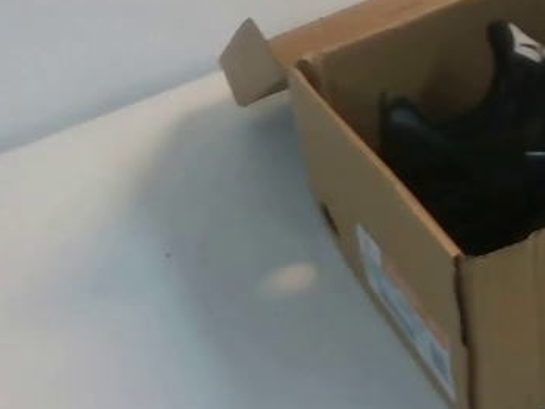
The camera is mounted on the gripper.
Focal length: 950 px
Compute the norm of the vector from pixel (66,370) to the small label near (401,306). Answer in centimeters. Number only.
21.9
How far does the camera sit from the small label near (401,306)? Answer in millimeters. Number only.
510
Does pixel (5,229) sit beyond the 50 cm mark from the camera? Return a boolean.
true
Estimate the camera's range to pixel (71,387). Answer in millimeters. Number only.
577
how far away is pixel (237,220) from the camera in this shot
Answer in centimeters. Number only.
67.3
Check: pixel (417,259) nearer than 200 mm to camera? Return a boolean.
false
